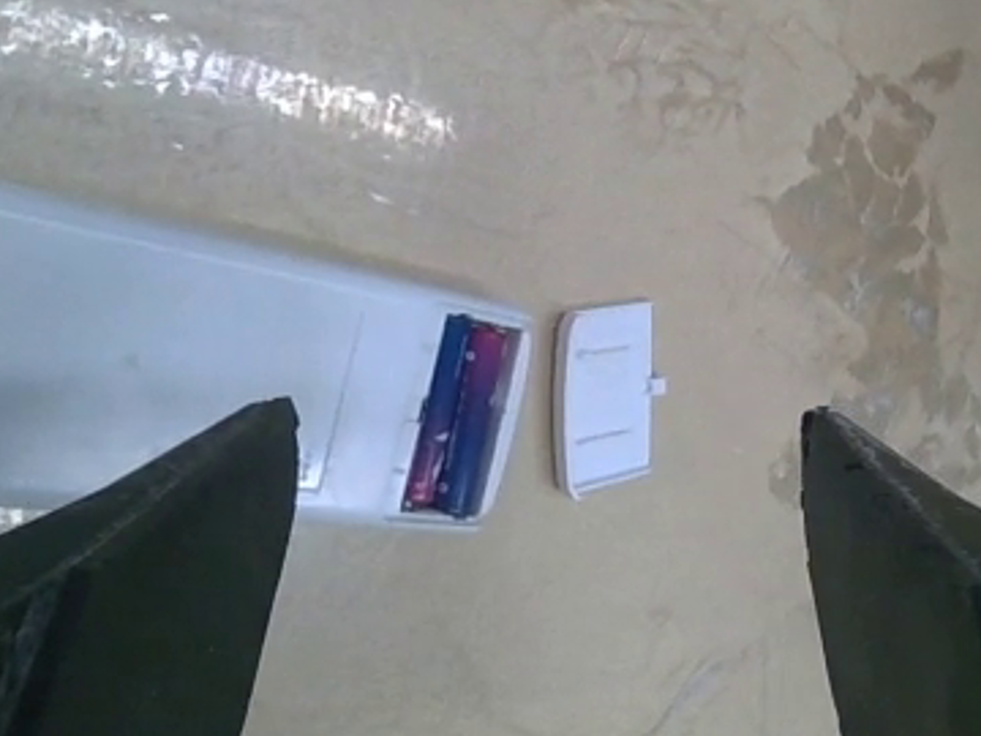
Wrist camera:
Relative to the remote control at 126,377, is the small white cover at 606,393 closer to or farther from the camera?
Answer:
Farther.
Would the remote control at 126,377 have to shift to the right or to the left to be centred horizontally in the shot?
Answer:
Right.
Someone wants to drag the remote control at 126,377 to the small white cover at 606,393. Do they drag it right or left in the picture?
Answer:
Right.
